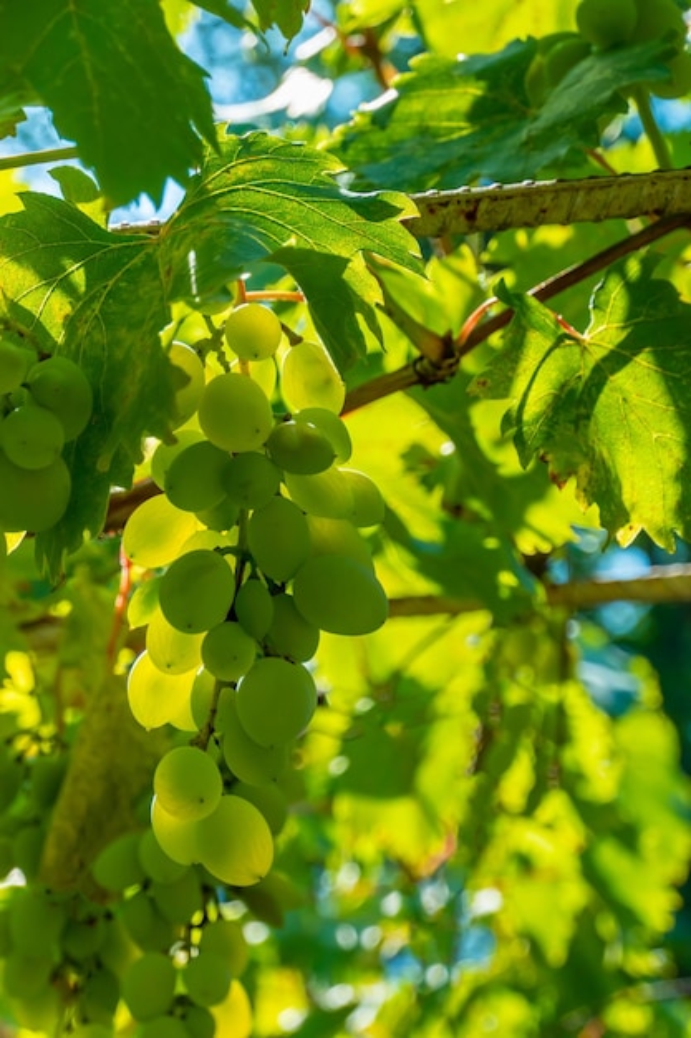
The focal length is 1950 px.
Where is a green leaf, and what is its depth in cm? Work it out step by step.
Location: (488, 116)
Edge pixels: (338, 153), (666, 73)
Size in the image = sqrt((666 - 338)^2 + (153 - 73)^2) = 338 px
Physical size: about 11.5 cm
Depth = focal length * physical size / size in the image = 1950 * 11.5 / 338 = 66.3 cm
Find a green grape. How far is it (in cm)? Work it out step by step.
Location: (340, 596)
Edge pixels: (295, 576), (386, 616)
Size in the image = sqrt((386 - 295)^2 + (616 - 576)^2) = 99 px
Physical size: about 2.4 cm
Depth = focal length * physical size / size in the image = 1950 * 2.4 / 99 = 47.3 cm
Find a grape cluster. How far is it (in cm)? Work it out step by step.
Location: (247, 592)
Edge pixels: (212, 871), (277, 319)
Size in the image = sqrt((277 - 212)^2 + (871 - 319)^2) = 556 px
Physical size: about 13.4 cm
Depth = focal length * physical size / size in the image = 1950 * 13.4 / 556 = 47.0 cm
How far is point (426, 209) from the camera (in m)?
0.536
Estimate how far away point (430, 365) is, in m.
0.601
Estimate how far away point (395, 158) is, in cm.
65.7
